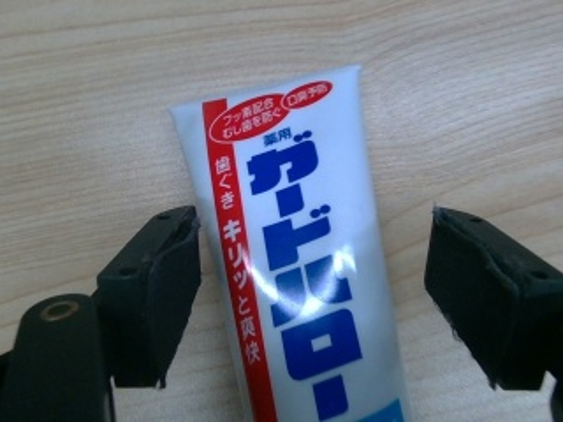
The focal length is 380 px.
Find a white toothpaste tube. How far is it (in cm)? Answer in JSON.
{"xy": [273, 145], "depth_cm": 10.8}
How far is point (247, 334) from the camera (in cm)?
9.3
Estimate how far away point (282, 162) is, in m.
0.106
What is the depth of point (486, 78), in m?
0.128
